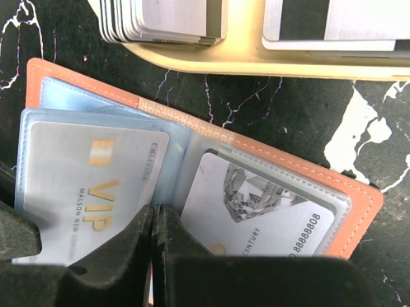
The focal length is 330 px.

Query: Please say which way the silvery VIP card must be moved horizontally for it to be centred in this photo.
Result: right
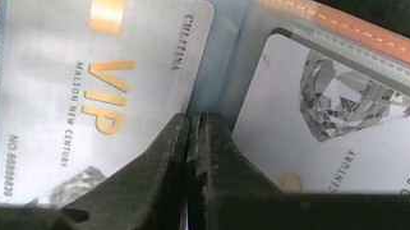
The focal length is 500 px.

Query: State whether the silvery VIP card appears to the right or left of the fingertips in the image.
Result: right
